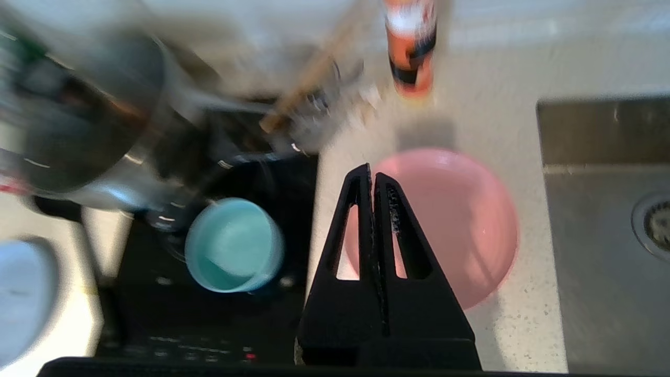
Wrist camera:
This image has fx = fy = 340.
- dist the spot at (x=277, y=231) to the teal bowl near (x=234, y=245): 66 millimetres
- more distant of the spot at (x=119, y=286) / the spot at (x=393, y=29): the spot at (x=119, y=286)
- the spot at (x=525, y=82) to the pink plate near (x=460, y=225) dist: 223 millimetres
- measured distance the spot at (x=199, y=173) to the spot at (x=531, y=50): 501 millimetres
